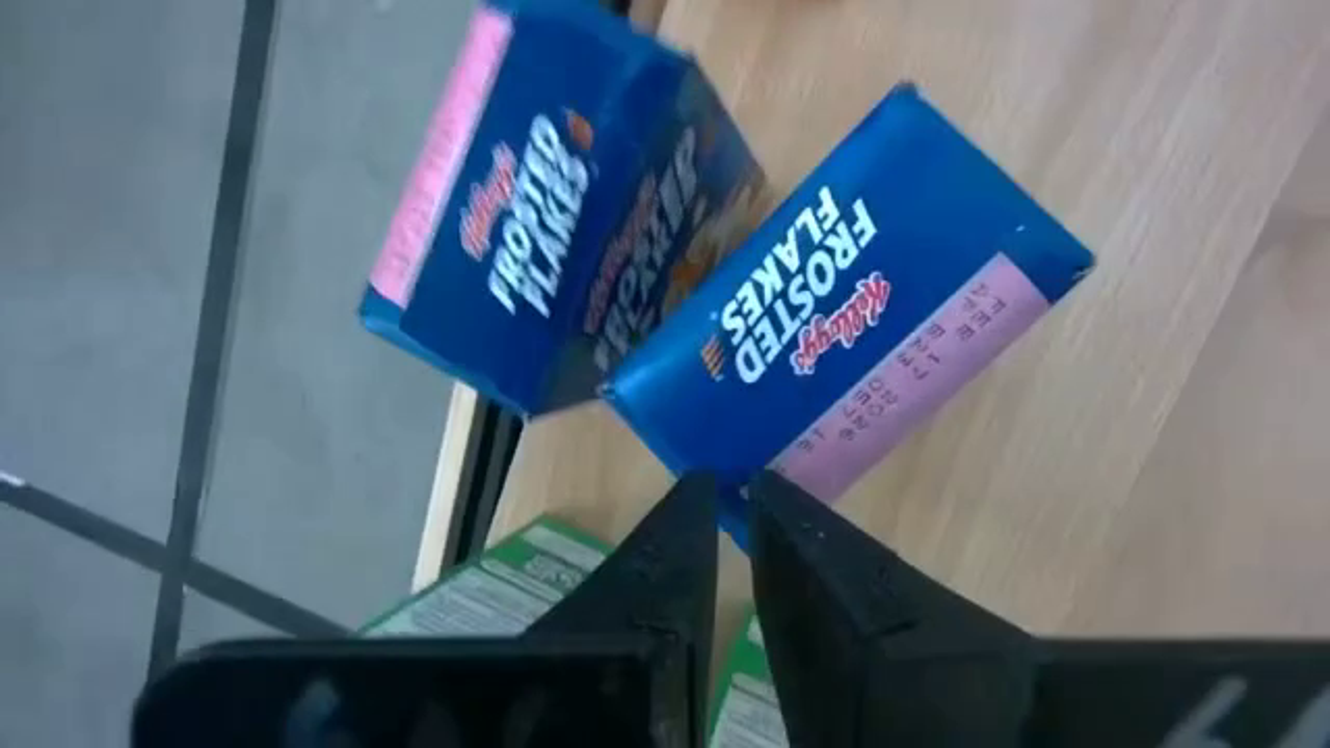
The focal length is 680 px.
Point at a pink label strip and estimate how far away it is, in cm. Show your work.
Position in the image: (994, 308)
Opposite edges: (886, 358), (934, 410)
Span in pixels = √((934 - 886)² + (410 - 358)²) = 71 px
Real span ≈ 1.1 cm
Distance = focal length × real span / span in pixels = 680 × 1.1 / 71 = 10.5 cm
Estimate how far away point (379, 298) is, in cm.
12.7
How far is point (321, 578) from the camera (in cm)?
139.2
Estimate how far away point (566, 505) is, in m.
0.254
